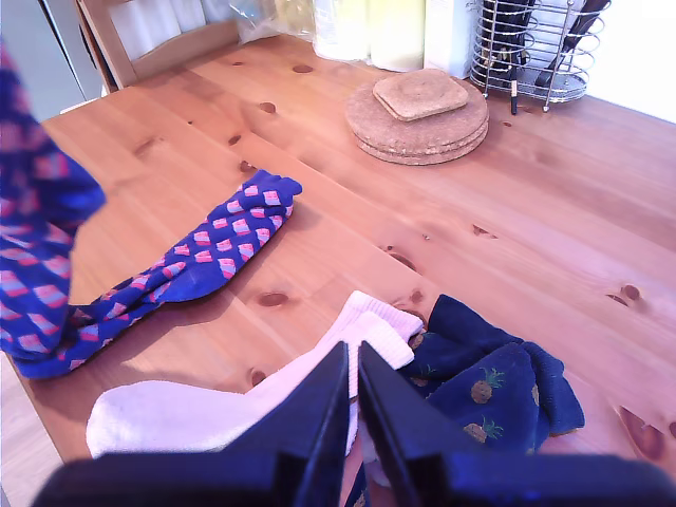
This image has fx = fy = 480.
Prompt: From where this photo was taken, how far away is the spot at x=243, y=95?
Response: The depth of the spot at x=243, y=95 is 74.1 centimeters.

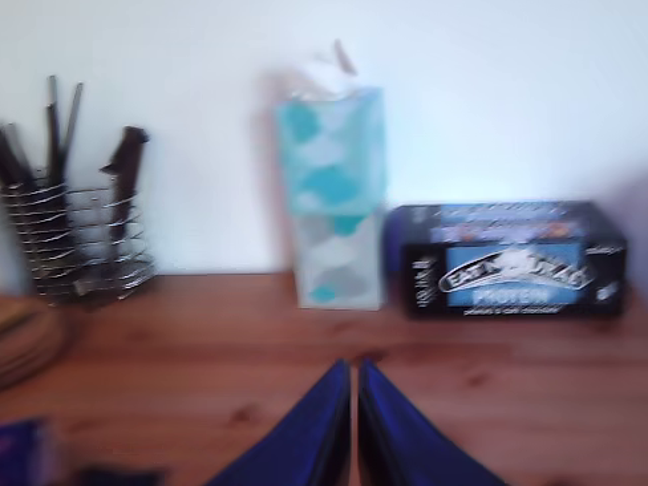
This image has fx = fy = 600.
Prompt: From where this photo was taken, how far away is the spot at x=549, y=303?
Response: The depth of the spot at x=549, y=303 is 63.9 centimeters.

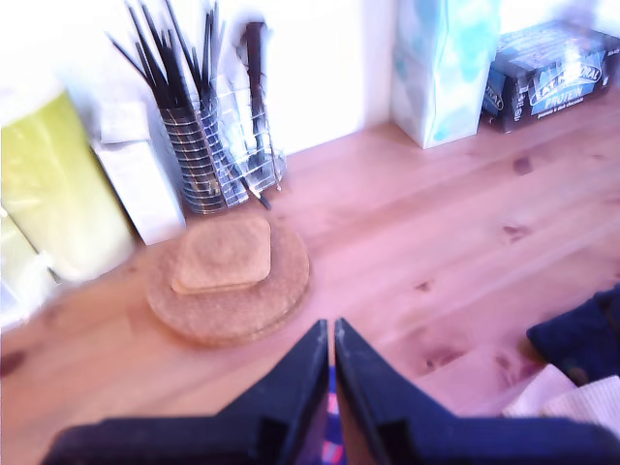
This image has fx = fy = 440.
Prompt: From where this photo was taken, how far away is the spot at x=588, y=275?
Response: The depth of the spot at x=588, y=275 is 48.8 centimeters.

